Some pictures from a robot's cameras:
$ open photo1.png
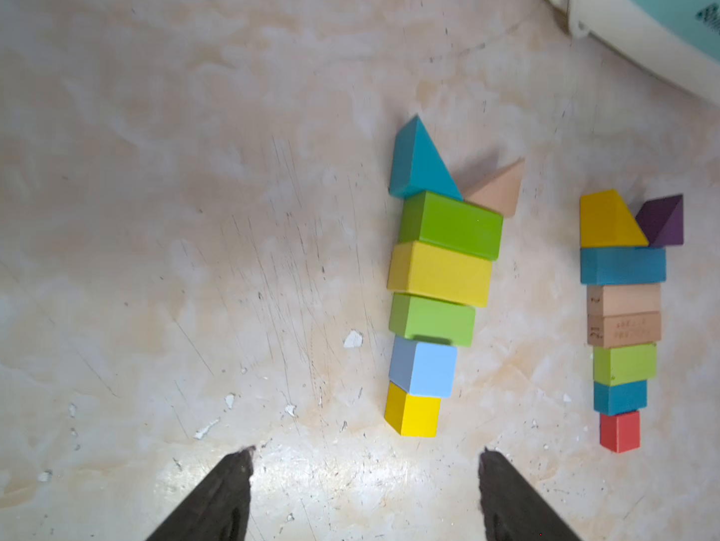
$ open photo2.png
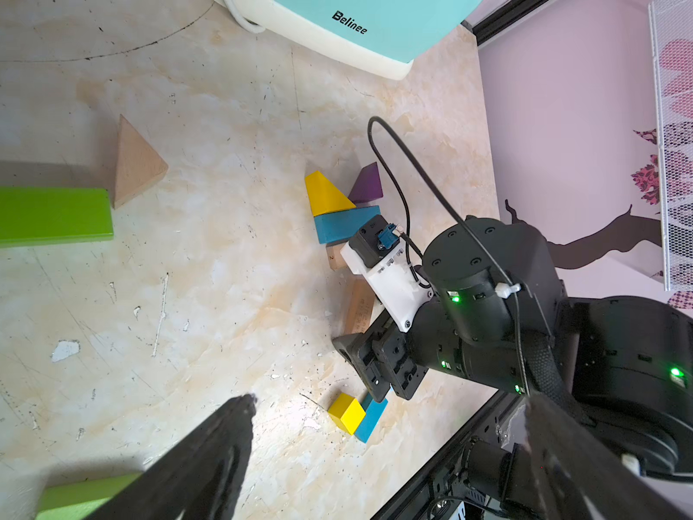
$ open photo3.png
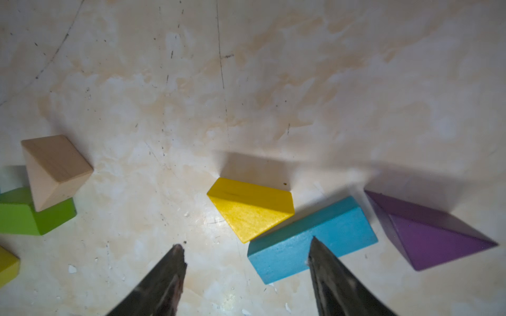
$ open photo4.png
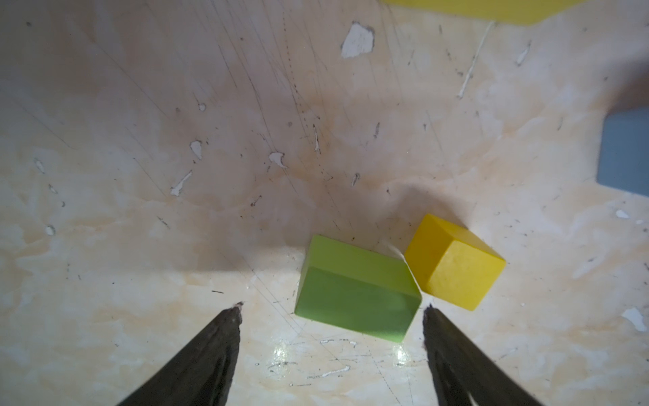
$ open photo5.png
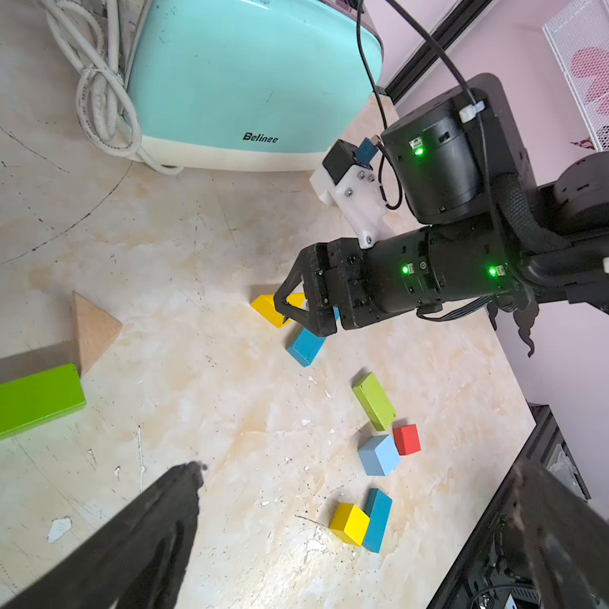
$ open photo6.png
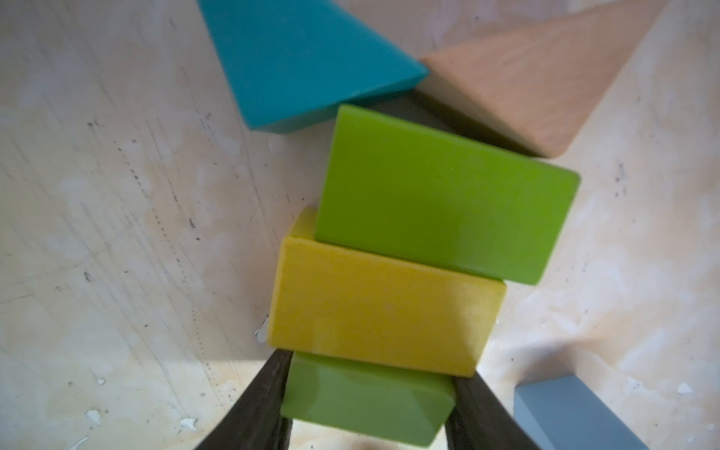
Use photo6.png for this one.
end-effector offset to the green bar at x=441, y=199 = 1.8 centimeters right, then 6.5 centimeters up, then 1.0 centimeters back.
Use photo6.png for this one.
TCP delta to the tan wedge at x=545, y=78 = 4.1 centimeters right, then 8.8 centimeters up, then 0.0 centimeters forward.
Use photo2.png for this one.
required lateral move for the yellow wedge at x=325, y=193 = Left.
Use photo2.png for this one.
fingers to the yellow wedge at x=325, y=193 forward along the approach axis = 23.4 centimeters.
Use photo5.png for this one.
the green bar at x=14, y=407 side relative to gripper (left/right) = Left.
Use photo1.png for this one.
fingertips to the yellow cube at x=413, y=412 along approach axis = 8.6 centimeters.
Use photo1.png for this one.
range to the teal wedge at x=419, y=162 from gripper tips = 16.0 centimeters.
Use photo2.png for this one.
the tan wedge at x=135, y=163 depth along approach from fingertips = 13.9 centimeters.
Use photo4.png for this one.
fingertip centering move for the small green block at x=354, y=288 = 1.1 centimeters right, then 1.4 centimeters up.
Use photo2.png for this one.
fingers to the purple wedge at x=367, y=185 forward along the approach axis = 28.0 centimeters.
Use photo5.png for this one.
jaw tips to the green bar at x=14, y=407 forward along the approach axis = 9.4 centimeters.
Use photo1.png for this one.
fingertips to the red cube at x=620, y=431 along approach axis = 13.7 centimeters.
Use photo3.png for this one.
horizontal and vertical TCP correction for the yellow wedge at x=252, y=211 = 0.2 centimeters right, then 0.5 centimeters up.
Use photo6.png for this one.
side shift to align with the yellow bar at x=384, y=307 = 0.5 centimeters right.
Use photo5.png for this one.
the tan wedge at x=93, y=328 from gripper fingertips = 24.4 centimeters.
